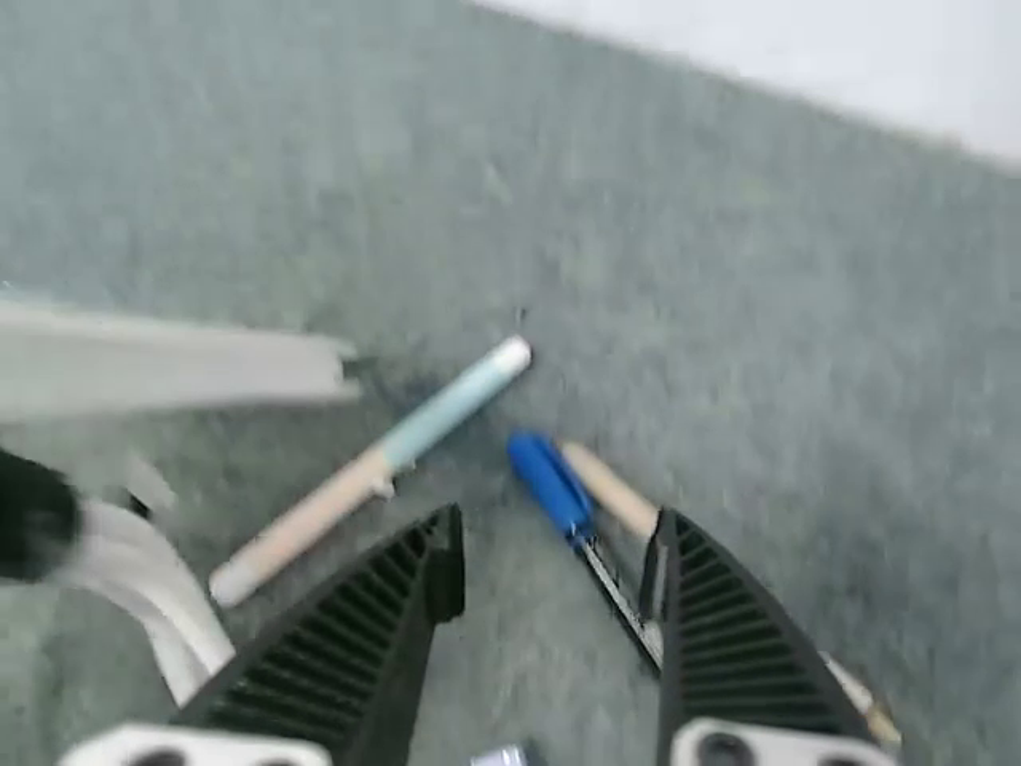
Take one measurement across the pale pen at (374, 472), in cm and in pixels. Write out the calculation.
True size ≈ 14.5 cm
Endpoints: (217, 598), (532, 348)
Size in pixels = √((532 - 217)² + (598 - 348)²) = 402 px
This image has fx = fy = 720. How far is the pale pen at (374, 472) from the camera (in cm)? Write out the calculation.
Distance from the camera = focal length × true size / size in pixels = 720 × 14.5 / 402 = 26.0 cm
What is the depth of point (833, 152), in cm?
33.8
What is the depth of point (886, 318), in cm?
29.4
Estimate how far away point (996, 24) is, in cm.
30.8
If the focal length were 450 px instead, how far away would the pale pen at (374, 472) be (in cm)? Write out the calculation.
Distance from the camera = focal length × true size / size in pixels = 450 × 14.5 / 402 = 16.2 cm
